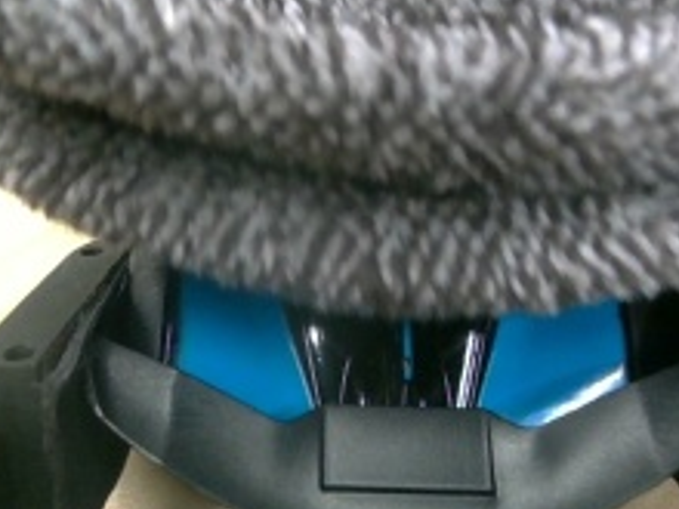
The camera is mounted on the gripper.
What is the depth value of pixel x=655, y=445?
=> 72 millimeters
Tell me the distance from the viewpoint to the grey fluffy cloth at x=402, y=94.
=> 47 millimeters
Which of pixel x=507, y=38 and pixel x=476, y=421 is at the front, depth-wise?
=> pixel x=507, y=38
between pixel x=662, y=464 and pixel x=652, y=495 which is further from camera
=> pixel x=652, y=495
What is the Euclidean distance between pixel x=507, y=38 and the grey fluffy cloth at x=402, y=94?
=> 9 millimeters
What's the camera depth reading for pixel x=202, y=507?
=> 96 millimeters
How far is pixel x=233, y=356 from me, looking through this camera?
=> 79 millimeters
